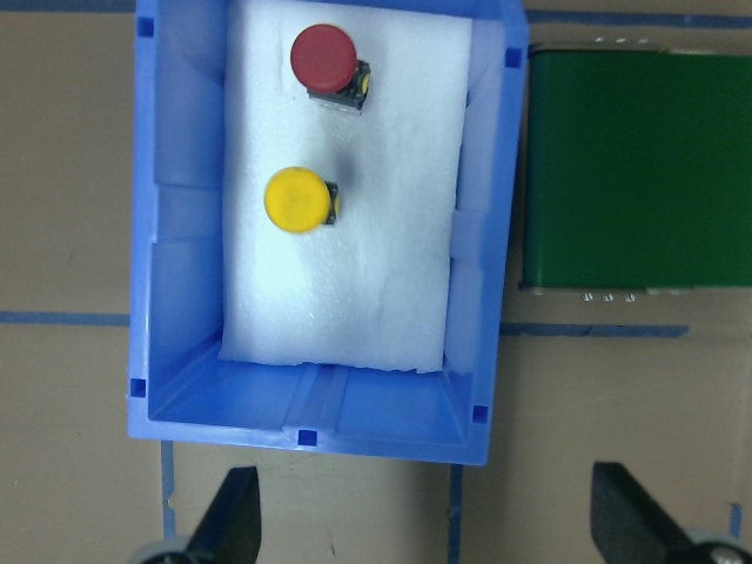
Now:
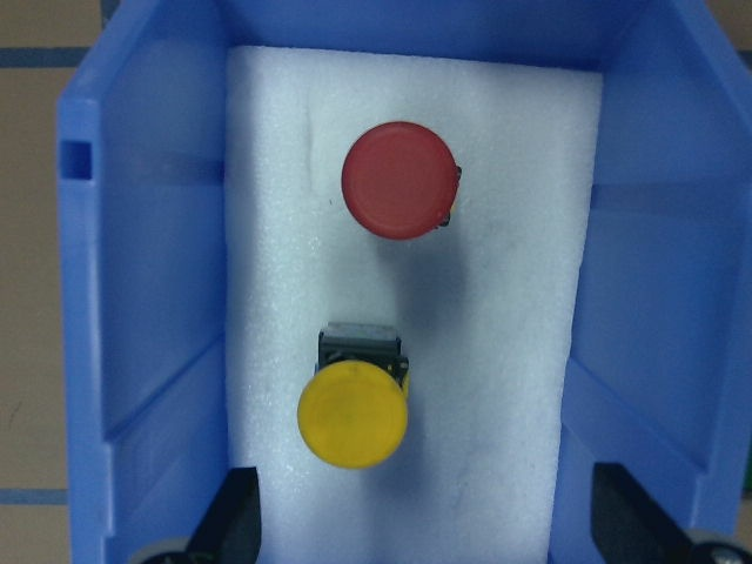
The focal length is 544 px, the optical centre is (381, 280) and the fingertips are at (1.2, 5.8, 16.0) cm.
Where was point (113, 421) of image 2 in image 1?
[159, 176]
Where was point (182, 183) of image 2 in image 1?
[199, 69]
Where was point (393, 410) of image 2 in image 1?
[320, 194]
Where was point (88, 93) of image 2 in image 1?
out of view
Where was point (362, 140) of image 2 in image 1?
[301, 33]
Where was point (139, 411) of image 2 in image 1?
[172, 185]
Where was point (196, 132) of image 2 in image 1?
[208, 43]
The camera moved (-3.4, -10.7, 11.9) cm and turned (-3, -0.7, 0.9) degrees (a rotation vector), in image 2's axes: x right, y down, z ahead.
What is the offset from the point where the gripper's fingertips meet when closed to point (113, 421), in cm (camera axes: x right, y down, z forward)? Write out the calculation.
Same point in image 1: (159, 176)
Lens distortion: small
Without the rotation = (159, 176) rotated by (3, 0.7, -0.9) degrees = (162, 150)
Disparity in y = 150 - 421 = -271 px
Pixels from centre = 150 - 280 = -130 px
Depth = (focal length × move down - pixels from centre × move ahead) / disparity = (544 × (-10.7) - (-130) × 11.9) / (-271) = (-5820.8 - (-1547)) / (-271) = -4273.8 / (-271) = 15.8 cm
Right of the camera = (x - centre x) × depth / focal length = (113 - 381) × 15.8 / 544 = -7.8 cm
Down from the camera = (y - centre y) × depth / focal length = (421 - 280) × 15.8 / 544 = 4.1 cm
From the fingertips = (right, down, depth) - fingertips = (-7.8, 4.1, 15.8) - (1.2, 5.8, 16.0) = (-9.0, -1.7, -0.2) cm
Would the fingertips close on that exact spot? no
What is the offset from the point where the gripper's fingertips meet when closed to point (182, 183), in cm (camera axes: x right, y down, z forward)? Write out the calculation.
Same point in image 1: (199, 69)
Lens distortion: small
Without the rotation = (199, 69) rotated by (3, 0.7, -0.9) degrees = (199, 39)
Disparity in y = 39 - 183 = -144 px
Pixels from centre = 39 - 280 = -241 px
Depth = (focal length × move down - pixels from centre × move ahead) / disparity = (544 × (-10.7) - (-241) × 11.9) / (-144) = (-5820.8 - (-2867.9)) / (-144) = -2952.9 / (-144) = 20.5 cm
Right of the camera = (x - centre x) × depth / focal length = (182 - 381) × 20.5 / 544 = -7.5 cm
Down from the camera = (y - centre y) × depth / focal length = (183 - 280) × 20.5 / 544 = -3.7 cm
From the fingertips = (right, down, depth) - fingertips = (-7.5, -3.7, 20.5) - (1.2, 5.8, 16.0) = (-8.7, -9.5, 4.5) cm
Would the fingertips close on that exact spot? no
